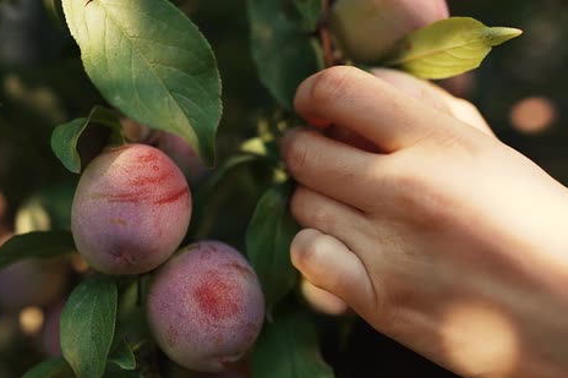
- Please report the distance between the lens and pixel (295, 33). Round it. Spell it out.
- forty-three centimetres
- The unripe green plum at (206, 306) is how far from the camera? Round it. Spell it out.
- thirty-seven centimetres
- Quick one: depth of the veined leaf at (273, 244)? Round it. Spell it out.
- forty centimetres
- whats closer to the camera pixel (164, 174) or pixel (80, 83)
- pixel (164, 174)
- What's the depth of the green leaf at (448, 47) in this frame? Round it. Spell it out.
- thirty-nine centimetres
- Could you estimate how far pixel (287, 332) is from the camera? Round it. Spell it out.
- forty centimetres
